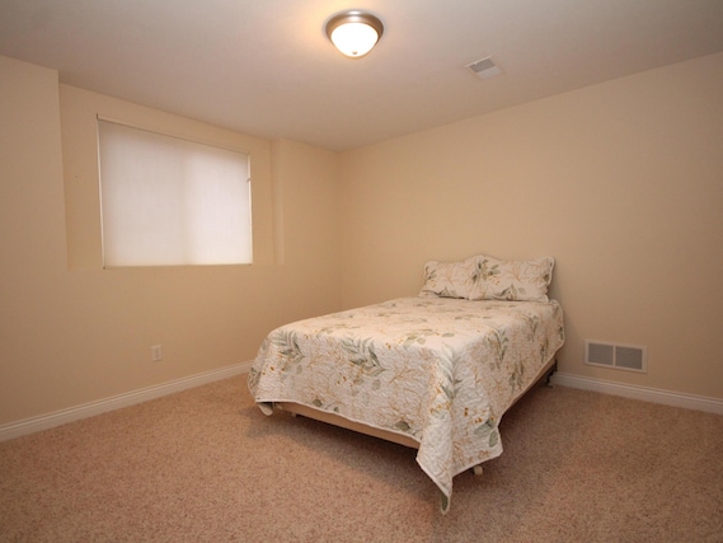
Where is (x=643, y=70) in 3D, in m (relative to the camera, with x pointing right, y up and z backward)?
(1.90, 1.35, -2.56)

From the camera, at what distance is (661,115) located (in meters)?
2.54

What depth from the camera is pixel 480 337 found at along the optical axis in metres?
1.82

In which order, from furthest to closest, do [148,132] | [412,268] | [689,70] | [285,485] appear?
[412,268], [148,132], [689,70], [285,485]

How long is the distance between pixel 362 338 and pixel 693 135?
2501mm

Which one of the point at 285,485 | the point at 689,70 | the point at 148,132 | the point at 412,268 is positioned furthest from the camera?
the point at 412,268

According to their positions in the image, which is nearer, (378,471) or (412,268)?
(378,471)

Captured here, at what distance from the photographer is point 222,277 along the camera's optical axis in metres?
3.31

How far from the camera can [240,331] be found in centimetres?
345

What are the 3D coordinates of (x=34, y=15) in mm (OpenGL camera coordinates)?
(-1583, 1237, -1810)

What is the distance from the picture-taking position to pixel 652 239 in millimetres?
2595

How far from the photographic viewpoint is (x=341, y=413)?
196 cm

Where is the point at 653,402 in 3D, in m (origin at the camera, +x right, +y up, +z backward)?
(2.00, -0.89, -2.60)

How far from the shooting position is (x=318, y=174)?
413 centimetres

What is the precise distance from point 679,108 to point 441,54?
64.0 inches

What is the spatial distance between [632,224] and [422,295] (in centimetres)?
162

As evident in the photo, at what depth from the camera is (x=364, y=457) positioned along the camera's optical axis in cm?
195

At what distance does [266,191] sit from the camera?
382cm

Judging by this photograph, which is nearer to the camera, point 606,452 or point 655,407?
point 606,452

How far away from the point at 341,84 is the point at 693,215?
2472 millimetres

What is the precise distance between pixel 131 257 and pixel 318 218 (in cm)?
187

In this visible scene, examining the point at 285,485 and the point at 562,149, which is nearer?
the point at 285,485

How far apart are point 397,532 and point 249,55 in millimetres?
2509
